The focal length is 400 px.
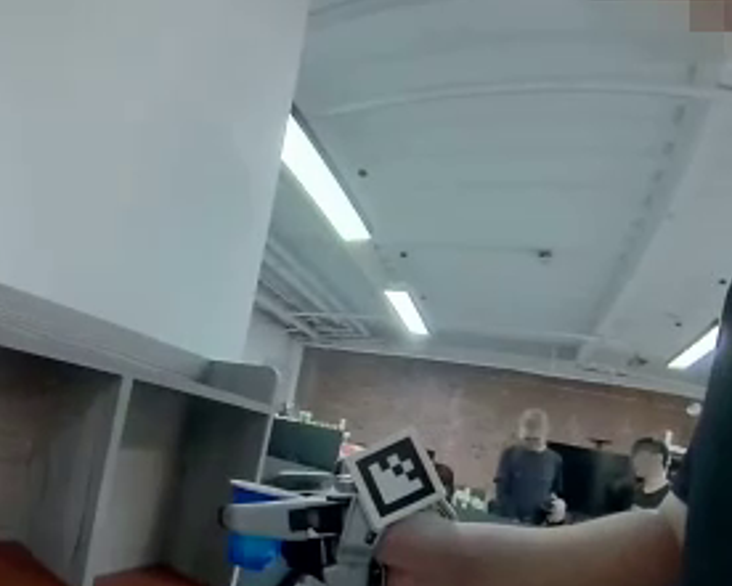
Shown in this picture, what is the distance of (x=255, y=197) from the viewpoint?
2.343 ft

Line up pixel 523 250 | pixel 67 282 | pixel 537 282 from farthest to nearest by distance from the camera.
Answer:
pixel 537 282 → pixel 523 250 → pixel 67 282

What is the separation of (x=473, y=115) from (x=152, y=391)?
2.191 meters

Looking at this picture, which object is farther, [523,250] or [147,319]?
[523,250]

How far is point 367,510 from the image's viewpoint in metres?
0.295

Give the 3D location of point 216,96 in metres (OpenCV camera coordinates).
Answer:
(-0.212, -0.325, 0.617)

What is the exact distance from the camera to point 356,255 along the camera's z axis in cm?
354.1

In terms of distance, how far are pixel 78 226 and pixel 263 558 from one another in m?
0.400

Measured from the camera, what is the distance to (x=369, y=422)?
4.544m

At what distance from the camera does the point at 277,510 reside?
292 millimetres

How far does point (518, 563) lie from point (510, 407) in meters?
4.615

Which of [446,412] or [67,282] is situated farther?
[446,412]

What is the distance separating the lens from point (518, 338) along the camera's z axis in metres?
4.579

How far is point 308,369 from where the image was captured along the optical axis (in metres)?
4.793

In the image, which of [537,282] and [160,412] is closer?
[160,412]

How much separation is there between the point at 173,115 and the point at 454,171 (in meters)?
2.291

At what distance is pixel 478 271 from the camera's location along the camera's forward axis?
3.758 m

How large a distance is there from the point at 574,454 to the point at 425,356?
6.160 ft

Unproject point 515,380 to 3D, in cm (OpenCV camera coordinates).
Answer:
(168.8, 89.1, 462.4)

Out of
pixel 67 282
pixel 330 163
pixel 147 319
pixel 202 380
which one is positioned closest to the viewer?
pixel 67 282

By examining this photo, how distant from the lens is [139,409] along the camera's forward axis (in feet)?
1.436

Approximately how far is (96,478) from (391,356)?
4.617 m

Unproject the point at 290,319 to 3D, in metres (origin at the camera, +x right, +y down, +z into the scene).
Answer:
(-0.818, 0.278, 4.491)
